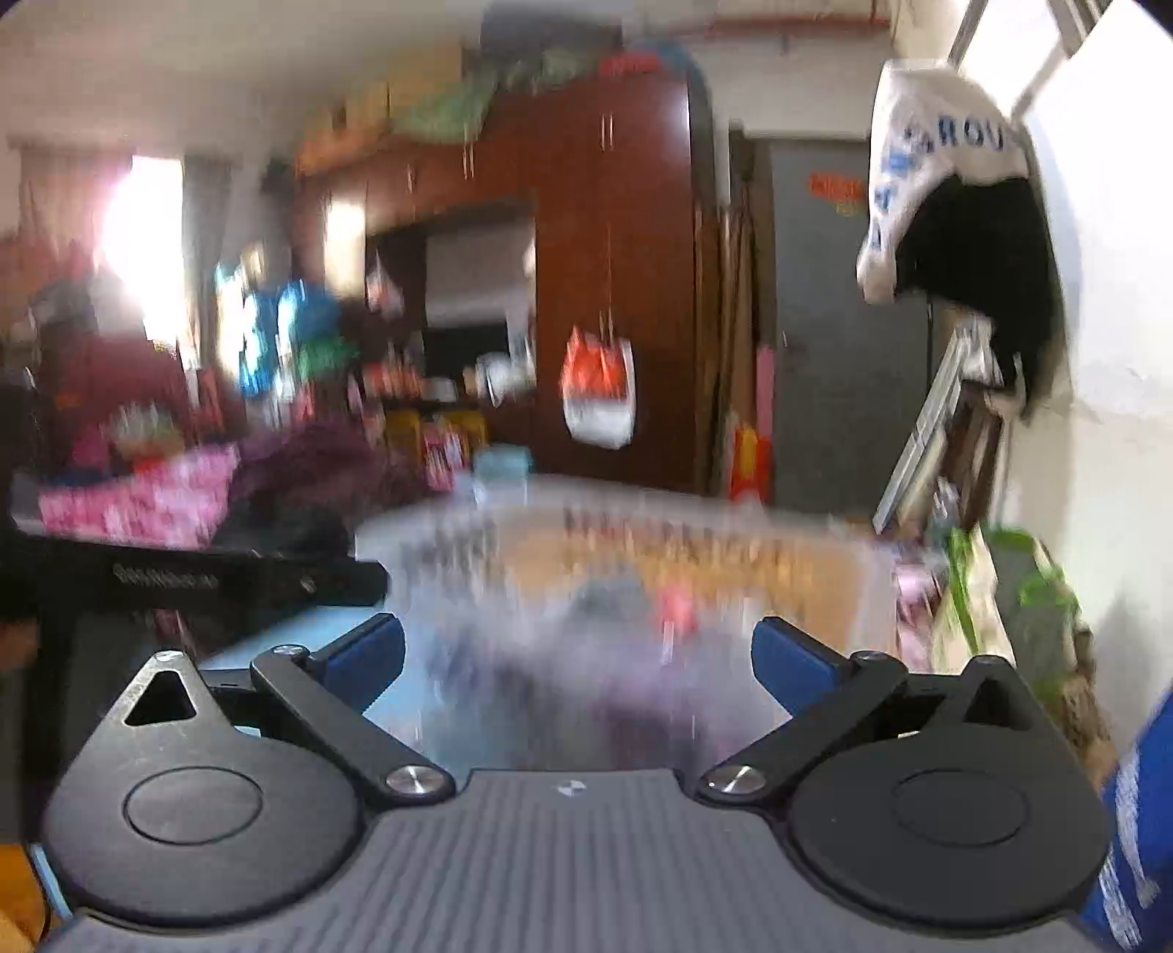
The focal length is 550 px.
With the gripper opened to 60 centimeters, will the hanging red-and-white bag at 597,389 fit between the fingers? Yes.
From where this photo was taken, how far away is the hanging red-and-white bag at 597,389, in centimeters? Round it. 238 centimeters.
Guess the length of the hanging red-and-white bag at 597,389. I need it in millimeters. 492 millimeters.
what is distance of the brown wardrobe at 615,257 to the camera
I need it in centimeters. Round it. 228 centimeters.
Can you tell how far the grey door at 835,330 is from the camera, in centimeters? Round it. 225 centimeters.
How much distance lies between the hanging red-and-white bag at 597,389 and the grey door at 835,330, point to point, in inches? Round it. 45 inches.
